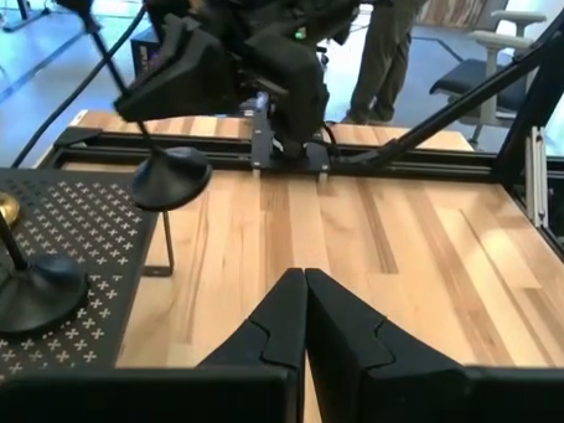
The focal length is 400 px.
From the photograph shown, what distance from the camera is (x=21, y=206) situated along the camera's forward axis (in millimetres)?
342

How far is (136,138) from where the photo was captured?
26.95 inches

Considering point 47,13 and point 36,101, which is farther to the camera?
point 47,13

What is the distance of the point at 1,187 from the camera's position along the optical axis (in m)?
0.36

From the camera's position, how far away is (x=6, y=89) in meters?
2.82

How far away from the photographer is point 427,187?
2.188ft

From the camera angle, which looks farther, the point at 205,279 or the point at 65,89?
the point at 65,89

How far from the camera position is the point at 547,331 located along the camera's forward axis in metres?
0.45

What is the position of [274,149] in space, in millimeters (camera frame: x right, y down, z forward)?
(-13, -103, 673)

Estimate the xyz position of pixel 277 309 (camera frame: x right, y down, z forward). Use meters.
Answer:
(-0.001, 0.019, 0.079)

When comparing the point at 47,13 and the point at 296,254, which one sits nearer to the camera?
the point at 296,254

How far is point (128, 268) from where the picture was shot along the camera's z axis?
0.30m

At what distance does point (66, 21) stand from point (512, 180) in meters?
4.81

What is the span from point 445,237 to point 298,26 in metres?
0.39

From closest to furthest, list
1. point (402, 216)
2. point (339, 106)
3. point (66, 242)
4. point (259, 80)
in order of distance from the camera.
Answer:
1. point (259, 80)
2. point (66, 242)
3. point (402, 216)
4. point (339, 106)

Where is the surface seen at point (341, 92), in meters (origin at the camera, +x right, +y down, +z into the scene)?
(0.410, -0.822, 2.807)

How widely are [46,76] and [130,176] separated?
3304mm

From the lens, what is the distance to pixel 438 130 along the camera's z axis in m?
0.62

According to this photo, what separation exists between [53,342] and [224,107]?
0.637 ft

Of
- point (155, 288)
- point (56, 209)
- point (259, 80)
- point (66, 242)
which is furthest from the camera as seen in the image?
point (155, 288)

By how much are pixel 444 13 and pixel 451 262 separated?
462.8 cm

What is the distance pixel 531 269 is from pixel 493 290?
0.258ft

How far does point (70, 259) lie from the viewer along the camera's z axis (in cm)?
29.4
